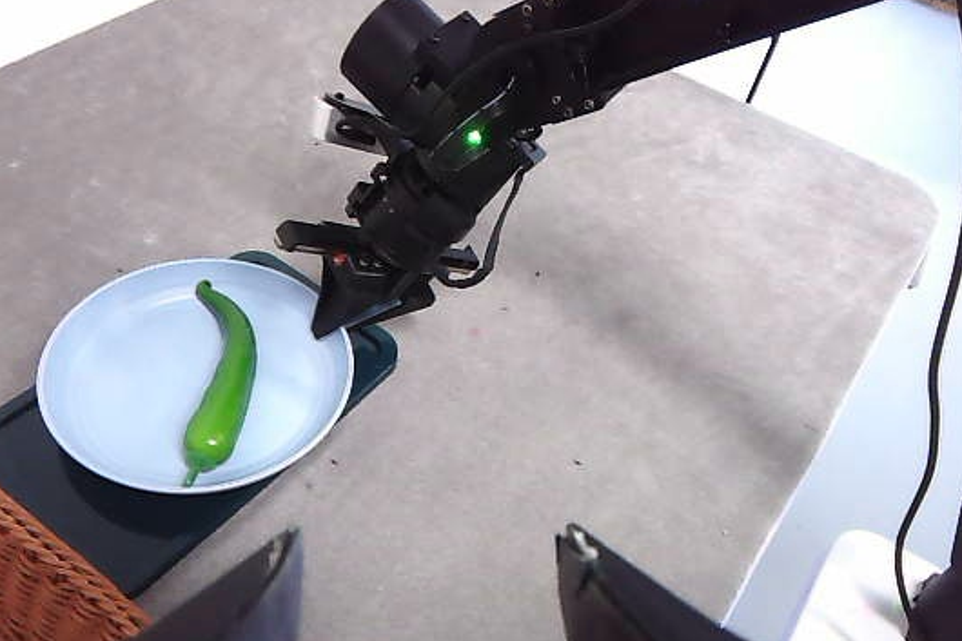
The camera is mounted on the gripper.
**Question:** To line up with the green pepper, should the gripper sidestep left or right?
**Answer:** left

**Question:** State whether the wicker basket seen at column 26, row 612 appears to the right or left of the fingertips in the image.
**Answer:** left

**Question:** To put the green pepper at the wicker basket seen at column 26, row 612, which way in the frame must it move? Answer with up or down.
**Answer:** down

